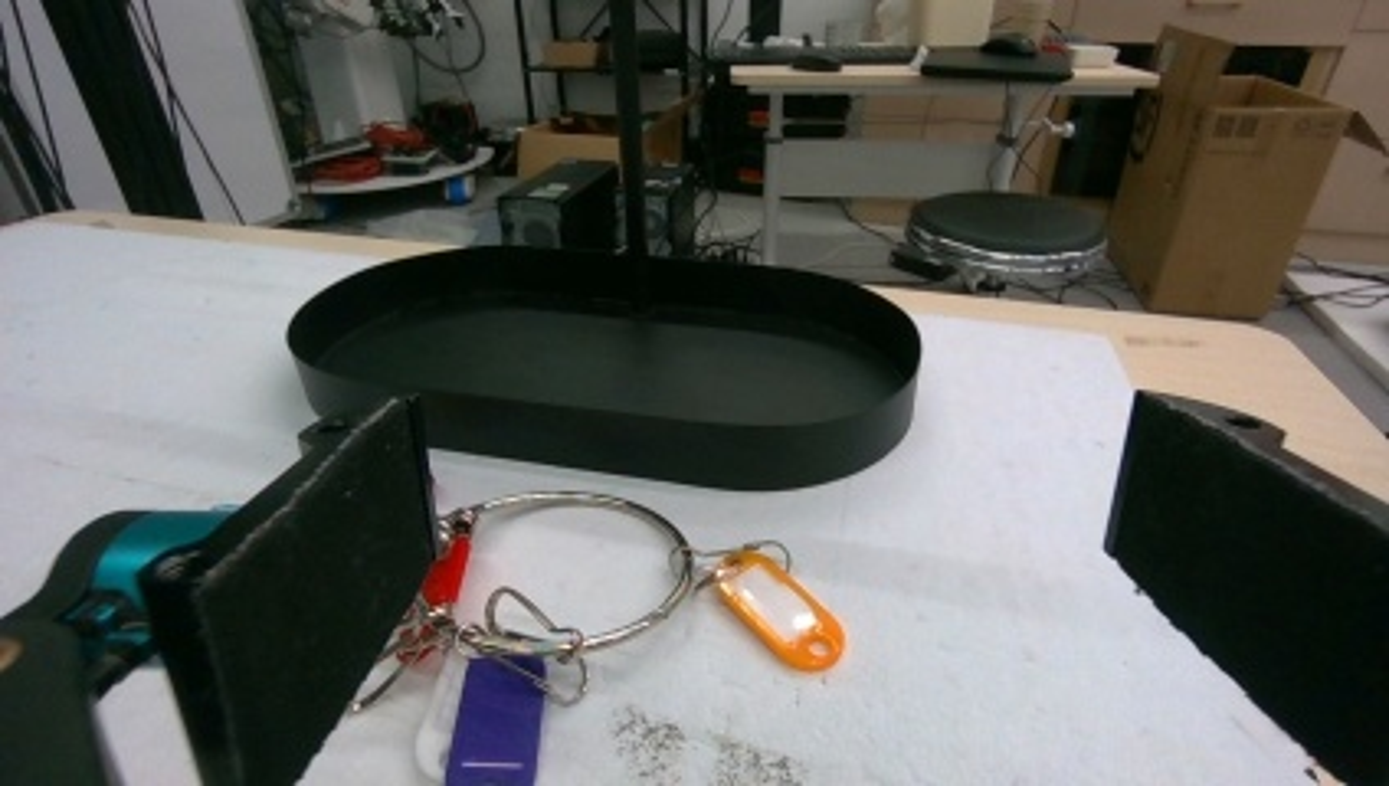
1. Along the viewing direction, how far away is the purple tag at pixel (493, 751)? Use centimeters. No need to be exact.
18 centimeters
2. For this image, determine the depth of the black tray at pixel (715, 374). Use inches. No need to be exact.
14 inches
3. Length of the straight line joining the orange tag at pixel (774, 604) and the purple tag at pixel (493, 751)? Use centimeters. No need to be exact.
9 centimeters
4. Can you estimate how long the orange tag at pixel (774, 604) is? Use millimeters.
47 millimeters
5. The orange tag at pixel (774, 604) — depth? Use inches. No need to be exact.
9 inches
